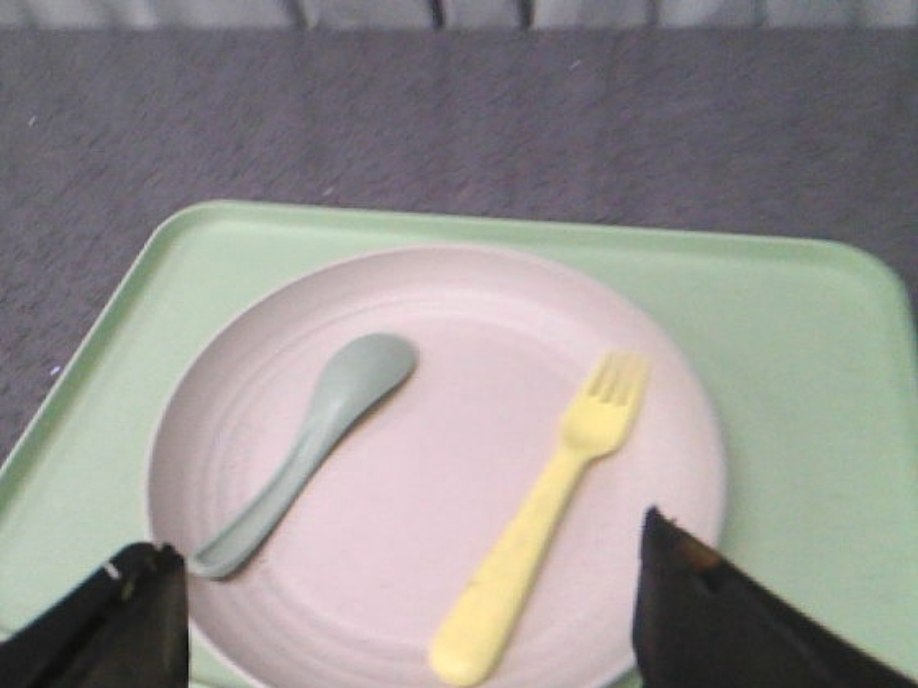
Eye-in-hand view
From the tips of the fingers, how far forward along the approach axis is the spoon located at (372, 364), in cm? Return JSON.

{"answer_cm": 24.6}

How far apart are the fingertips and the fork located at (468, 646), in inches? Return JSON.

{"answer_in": 7.2}

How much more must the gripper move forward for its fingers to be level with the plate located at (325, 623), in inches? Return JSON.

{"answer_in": 6.1}

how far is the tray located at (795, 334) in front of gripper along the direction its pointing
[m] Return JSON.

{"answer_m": 0.250}

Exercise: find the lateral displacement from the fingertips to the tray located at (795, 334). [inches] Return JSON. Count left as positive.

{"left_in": -7.0}

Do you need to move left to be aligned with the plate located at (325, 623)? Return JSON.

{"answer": true}

